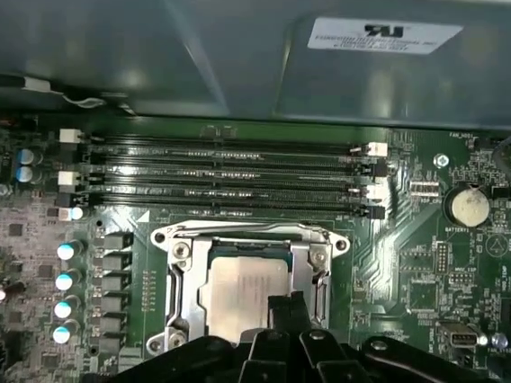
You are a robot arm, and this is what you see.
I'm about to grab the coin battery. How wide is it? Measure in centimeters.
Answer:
2.2 cm
